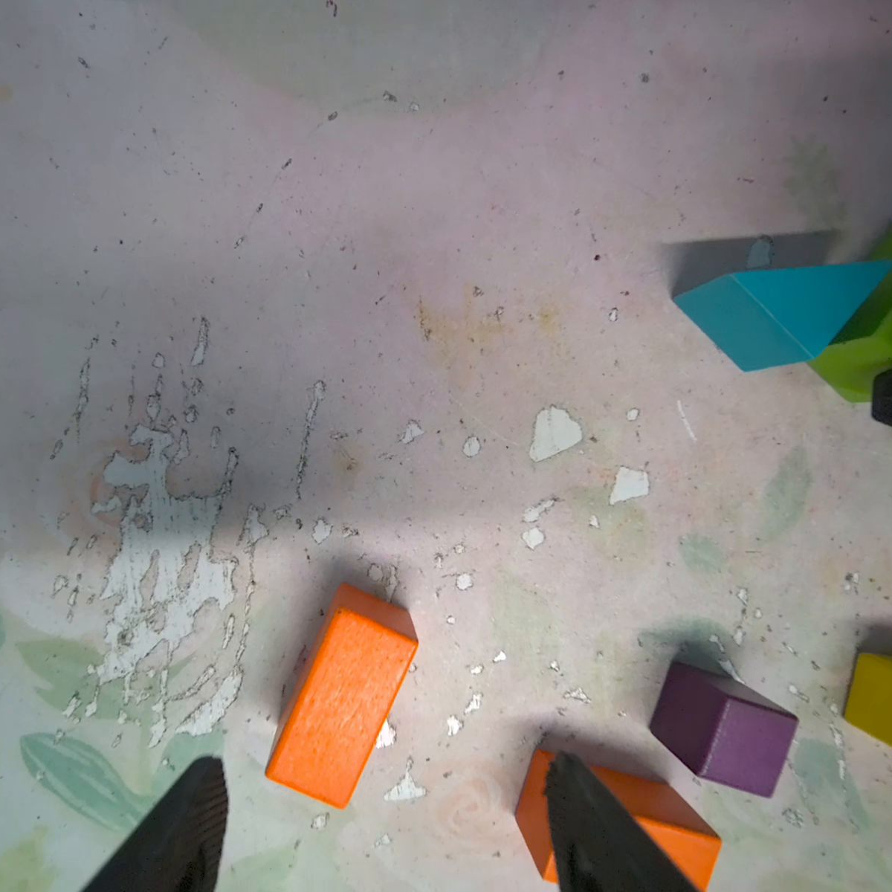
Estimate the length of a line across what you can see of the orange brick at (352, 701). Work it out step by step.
Real span ≈ 3.1 cm
Edge pixels: (299, 677), (388, 717)
Apparent span = sqrt((388 - 299)^2 + (717 - 677)^2) = 98 px
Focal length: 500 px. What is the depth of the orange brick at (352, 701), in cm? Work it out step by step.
Distance = focal length * real span / apparent span = 500 * 3.1 / 98 = 15.8 cm
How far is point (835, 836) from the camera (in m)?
0.205
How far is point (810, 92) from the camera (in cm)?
18.2
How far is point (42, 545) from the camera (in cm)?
17.8
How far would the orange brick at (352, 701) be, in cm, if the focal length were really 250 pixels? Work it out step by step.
Distance = focal length * real span / apparent span = 250 * 3.1 / 98 = 7.9 cm
